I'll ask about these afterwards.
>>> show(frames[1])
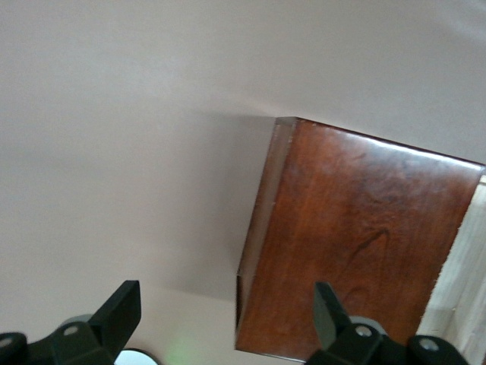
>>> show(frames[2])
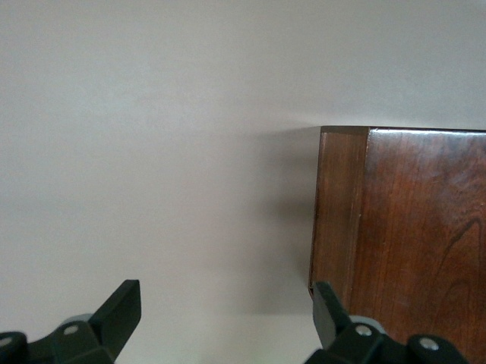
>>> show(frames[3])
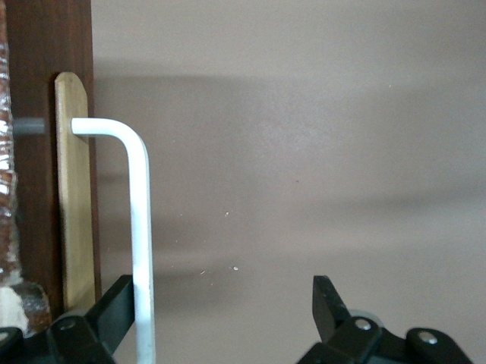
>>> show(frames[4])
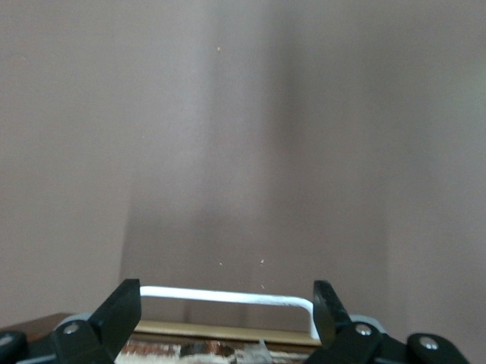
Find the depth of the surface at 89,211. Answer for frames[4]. It's roughly 40.8 cm from the lens.
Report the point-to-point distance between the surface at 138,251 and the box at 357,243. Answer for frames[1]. Close to 45.0 cm.
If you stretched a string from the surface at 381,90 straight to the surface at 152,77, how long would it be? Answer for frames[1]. Roughly 44.0 cm.
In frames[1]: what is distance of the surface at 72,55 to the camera That's 54.5 cm.
